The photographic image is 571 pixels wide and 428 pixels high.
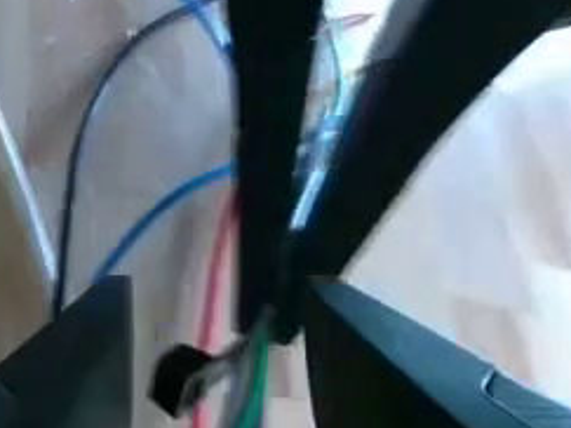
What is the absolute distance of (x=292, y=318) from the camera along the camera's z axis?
0.134m

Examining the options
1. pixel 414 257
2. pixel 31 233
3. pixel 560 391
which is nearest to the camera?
pixel 31 233

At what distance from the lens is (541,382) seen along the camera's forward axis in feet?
0.802

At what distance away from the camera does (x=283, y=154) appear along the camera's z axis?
0.125 m

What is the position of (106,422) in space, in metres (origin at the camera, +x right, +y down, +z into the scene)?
(-0.018, 0.020, 0.074)

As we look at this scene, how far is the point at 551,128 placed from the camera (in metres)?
0.335

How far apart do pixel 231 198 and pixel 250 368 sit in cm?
5.6

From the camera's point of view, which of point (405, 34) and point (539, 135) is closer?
point (405, 34)

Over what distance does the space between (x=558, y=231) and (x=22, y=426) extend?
0.265 meters

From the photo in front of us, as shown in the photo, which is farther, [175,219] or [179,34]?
[179,34]

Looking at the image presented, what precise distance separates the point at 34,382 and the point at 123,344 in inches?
0.58

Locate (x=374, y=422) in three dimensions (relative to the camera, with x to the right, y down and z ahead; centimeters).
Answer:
(0.9, 2.2, 8.3)

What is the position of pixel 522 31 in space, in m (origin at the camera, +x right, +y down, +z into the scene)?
(0.034, -0.027, 0.117)

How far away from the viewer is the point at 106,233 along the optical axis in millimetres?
154

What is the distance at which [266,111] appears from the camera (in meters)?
0.123

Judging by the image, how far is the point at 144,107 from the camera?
177mm

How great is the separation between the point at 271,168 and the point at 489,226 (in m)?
0.154

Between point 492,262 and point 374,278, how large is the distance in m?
0.061

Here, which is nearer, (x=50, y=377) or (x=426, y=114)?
(x=50, y=377)

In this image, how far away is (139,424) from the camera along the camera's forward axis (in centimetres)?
14.1

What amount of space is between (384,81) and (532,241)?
17.5 cm

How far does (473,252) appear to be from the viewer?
25.0 centimetres

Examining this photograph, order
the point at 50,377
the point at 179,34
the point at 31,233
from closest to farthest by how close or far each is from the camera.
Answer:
the point at 50,377 < the point at 31,233 < the point at 179,34
